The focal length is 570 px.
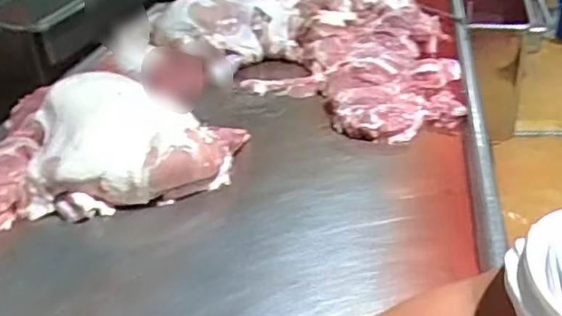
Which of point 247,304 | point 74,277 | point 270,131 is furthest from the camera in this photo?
point 270,131

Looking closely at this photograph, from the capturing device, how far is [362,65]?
4.566ft

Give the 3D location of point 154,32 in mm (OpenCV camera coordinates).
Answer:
(-348, -346, 1566)

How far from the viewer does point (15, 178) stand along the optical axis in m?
1.11

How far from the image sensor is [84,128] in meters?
1.09

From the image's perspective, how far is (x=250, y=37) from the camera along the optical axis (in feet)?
5.05

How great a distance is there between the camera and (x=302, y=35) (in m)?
1.56

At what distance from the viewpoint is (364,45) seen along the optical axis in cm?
147.9

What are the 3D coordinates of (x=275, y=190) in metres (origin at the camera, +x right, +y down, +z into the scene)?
(-0.011, 0.061, 1.081)

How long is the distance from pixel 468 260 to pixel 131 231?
56.6cm

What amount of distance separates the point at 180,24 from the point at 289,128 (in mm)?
423

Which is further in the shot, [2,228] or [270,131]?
[270,131]

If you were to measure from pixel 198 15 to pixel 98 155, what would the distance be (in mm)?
586

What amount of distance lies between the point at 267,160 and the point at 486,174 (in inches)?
16.44

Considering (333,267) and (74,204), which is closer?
(333,267)

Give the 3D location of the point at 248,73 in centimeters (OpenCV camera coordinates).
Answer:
(-8.4, -21.9, 147.8)

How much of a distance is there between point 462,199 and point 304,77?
59.7cm

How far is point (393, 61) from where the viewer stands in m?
1.42

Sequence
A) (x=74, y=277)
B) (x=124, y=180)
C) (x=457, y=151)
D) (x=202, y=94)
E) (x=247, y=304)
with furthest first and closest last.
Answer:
(x=202, y=94) → (x=457, y=151) → (x=124, y=180) → (x=74, y=277) → (x=247, y=304)

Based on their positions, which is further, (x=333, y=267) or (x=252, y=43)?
(x=252, y=43)

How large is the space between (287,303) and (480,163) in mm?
479

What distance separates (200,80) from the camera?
1463 millimetres

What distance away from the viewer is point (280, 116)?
1334 mm
